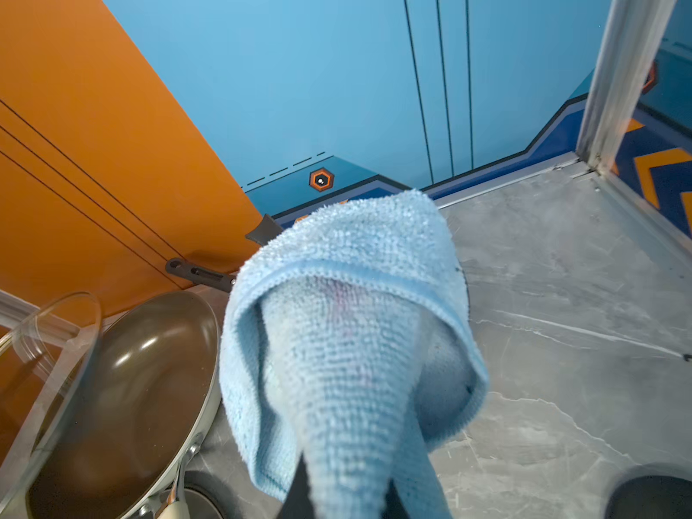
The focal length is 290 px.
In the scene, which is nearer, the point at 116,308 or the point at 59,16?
the point at 59,16

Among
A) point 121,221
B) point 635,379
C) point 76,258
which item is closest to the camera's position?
point 635,379

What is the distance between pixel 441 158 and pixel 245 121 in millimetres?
329

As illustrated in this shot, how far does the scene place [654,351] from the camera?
1.042 feet

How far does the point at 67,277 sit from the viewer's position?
2.017 feet

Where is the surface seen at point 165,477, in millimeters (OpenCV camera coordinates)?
(-205, 231, 332)

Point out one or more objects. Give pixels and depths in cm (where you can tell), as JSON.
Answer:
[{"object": "cloth", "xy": [350, 337], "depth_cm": 7.0}, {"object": "pot lid", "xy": [57, 360]}, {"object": "brown pan", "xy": [138, 382], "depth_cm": 51.0}]

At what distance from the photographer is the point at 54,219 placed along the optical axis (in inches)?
20.03

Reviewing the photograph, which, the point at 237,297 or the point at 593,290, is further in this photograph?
the point at 593,290

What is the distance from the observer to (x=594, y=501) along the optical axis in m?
0.274

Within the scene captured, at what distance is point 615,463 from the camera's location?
282 millimetres

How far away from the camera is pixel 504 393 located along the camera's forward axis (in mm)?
342

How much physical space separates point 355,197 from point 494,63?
0.281 m

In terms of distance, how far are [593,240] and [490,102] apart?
0.239 meters

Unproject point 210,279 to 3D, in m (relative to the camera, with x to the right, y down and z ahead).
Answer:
(-0.225, 0.030, 0.481)

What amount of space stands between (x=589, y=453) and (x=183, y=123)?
61.4cm

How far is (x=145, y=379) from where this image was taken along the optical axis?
0.511 m

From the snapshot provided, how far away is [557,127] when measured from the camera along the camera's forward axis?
491 millimetres
